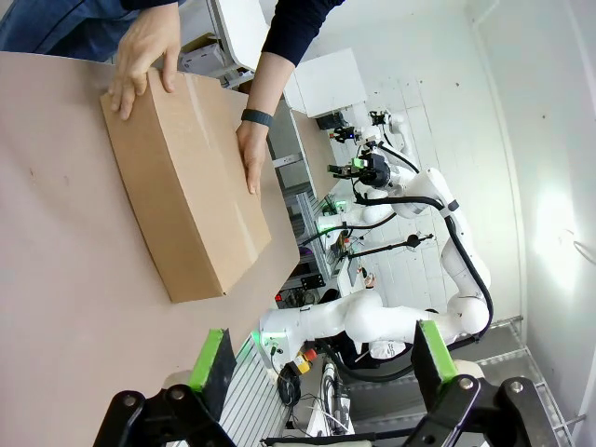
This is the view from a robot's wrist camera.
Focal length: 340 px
Tell me the distance from the viewpoint to point <343, 30>. (Unit: meters) Digits only.
3.02
Find the distance between point <499, 60> and the camera. (Unit: meters) Digits only.
2.62
Estimate depth: point <255, 278>. (Unit: meters) Digits only.
0.83
Which is farther away in this picture, the box located at <187, 186> or point <480, 147>?
point <480, 147>
Guess how far point <317, 420> is from the lens. (Unit: meters) Digits only.
1.08
How far away does point <324, 364> sit from the point where this was shot (meters)? Digits only.
1.37
What's the camera depth reading for point <96, 362> (meters)? Digits only.
0.34
